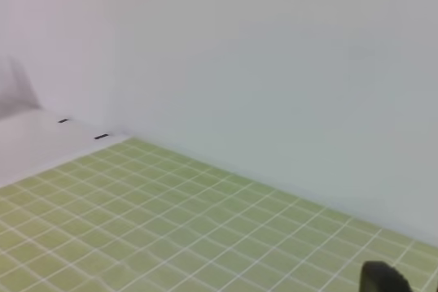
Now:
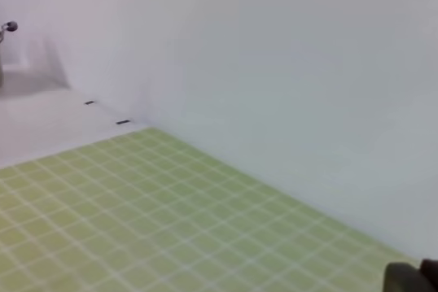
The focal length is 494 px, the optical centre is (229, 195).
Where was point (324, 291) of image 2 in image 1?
[338, 284]
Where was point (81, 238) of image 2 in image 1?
[74, 259]
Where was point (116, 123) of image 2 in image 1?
[95, 138]
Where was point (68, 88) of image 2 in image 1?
[39, 108]
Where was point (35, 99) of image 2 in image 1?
[7, 122]
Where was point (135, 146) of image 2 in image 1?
[118, 159]
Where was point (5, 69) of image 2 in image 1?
out of view
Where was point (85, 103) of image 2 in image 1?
[58, 122]
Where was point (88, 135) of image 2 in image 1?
[67, 152]
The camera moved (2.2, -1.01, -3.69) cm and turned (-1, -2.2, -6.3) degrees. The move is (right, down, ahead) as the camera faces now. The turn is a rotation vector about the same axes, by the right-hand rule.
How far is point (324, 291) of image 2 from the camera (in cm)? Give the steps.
In image 1: (338, 284)
Lens distortion: small
Corrected for the turn = (338, 284) rotated by (1, 2.2, 6.3) degrees = (348, 288)
Parallax in x = 348 - 324 = 24 px
Pixels from centre = 348 - 229 = 119 px
Depth = (focal length × move right - pixels from centre × move ahead) / parallax = (494 × 2.2 - 119 × (-3.69)) / 24 = (1086.8 - (-439.11)) / 24 = 1525.91 / 24 = 63.6 cm
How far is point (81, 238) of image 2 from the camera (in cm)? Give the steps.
In image 1: (74, 259)
Lens distortion: small
Corrected for the turn = (74, 259) rotated by (1, 2.2, 6.3) degrees = (89, 233)
Parallax in x = 89 - 81 = 8 px, too small to triangulate
Depth by eye ≈ 70.4 cm
